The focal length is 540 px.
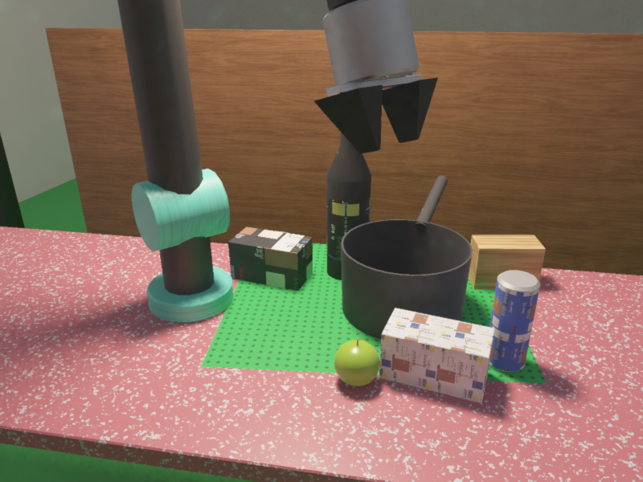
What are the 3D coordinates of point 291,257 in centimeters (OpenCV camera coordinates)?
(-5.1, 2.8, 91.0)

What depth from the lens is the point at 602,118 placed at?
1186 mm

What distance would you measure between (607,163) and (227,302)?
0.914 meters

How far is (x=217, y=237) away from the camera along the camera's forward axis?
4.876 feet

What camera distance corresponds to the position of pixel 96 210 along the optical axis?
151.9 centimetres

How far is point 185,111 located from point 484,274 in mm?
552

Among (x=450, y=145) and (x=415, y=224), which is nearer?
(x=415, y=224)

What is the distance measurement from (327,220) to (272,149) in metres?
0.469

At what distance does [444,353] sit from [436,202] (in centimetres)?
37.2

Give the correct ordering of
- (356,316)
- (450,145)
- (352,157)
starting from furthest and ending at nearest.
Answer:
1. (450,145)
2. (352,157)
3. (356,316)

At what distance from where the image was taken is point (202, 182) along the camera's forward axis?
813mm

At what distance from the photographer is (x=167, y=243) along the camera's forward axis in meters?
0.794

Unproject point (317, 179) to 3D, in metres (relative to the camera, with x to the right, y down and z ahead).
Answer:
(-0.009, -0.155, 1.363)

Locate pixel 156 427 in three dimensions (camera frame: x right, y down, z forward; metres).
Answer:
(-0.197, 0.223, 0.646)

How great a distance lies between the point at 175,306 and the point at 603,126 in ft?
3.230

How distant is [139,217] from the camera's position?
827 mm

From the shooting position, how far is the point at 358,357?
2.247 ft

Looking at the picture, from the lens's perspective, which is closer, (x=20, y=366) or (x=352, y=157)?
(x=20, y=366)

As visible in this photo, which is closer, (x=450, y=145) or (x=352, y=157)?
(x=352, y=157)

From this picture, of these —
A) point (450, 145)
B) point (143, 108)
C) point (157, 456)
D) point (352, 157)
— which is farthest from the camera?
point (450, 145)

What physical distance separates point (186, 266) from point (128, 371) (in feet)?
0.580

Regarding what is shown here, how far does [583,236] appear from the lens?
1.304 m

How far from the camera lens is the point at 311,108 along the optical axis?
1290 millimetres
